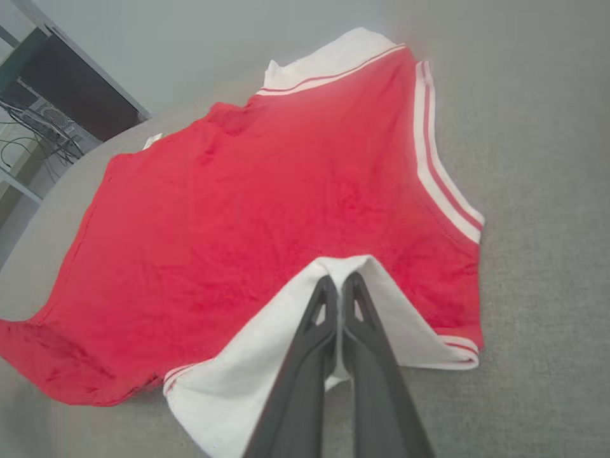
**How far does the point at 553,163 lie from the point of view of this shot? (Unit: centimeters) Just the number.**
17.0

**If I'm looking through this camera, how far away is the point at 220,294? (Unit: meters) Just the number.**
0.241

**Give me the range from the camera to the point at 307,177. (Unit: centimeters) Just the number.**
25.8

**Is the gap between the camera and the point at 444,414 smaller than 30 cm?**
Yep

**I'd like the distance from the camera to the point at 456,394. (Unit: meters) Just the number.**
0.144

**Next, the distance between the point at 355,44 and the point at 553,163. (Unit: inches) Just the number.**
10.0

